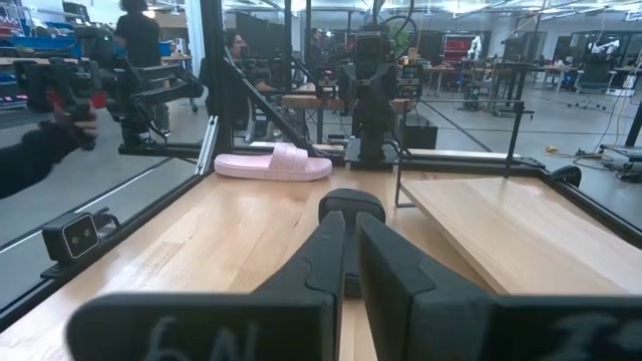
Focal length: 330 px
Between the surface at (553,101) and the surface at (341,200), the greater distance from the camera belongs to the surface at (553,101).
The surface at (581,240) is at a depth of 383 millimetres.
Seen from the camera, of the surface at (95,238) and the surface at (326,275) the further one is the surface at (95,238).
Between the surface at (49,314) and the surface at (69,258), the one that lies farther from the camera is the surface at (69,258).
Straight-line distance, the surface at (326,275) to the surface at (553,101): 5309 millimetres.
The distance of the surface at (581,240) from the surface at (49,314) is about 586 millimetres.
